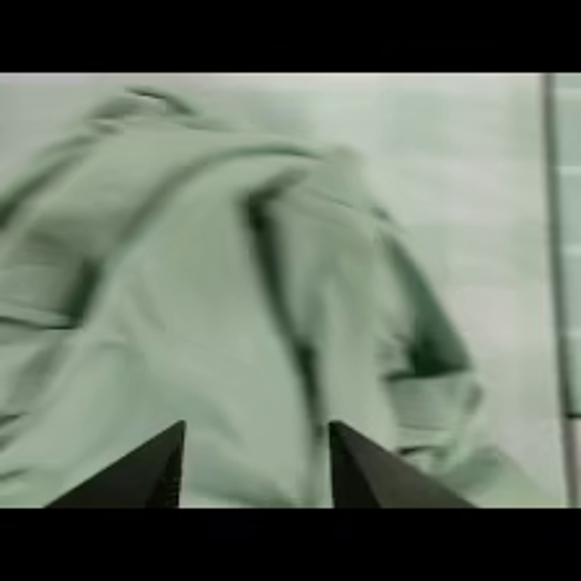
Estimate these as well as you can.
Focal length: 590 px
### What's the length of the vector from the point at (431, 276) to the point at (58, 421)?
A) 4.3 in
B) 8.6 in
B) 8.6 in

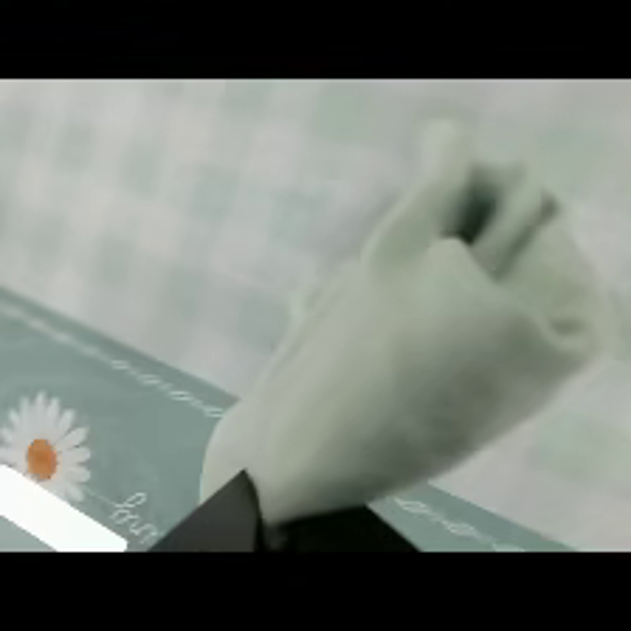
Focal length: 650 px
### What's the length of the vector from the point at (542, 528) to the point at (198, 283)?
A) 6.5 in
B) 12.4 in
B) 12.4 in

